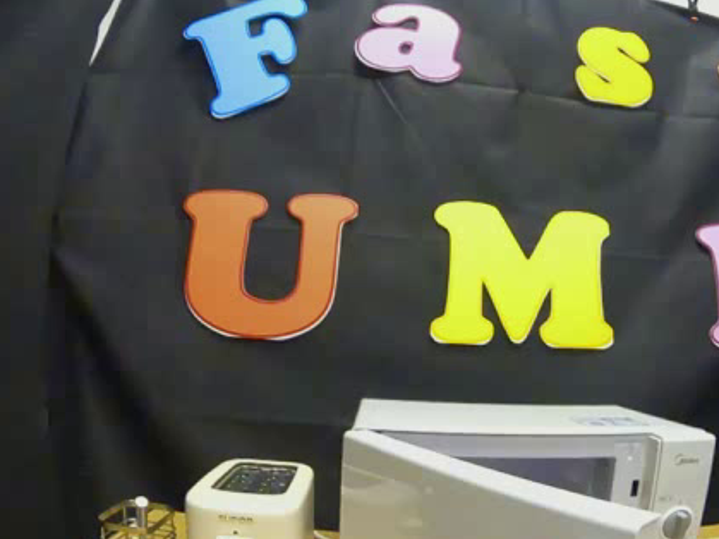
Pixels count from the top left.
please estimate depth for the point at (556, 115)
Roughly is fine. 99 centimetres
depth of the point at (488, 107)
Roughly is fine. 100 centimetres
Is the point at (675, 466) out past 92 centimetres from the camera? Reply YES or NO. NO
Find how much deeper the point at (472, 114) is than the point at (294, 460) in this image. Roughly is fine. 15 centimetres
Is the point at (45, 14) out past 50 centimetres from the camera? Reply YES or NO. YES
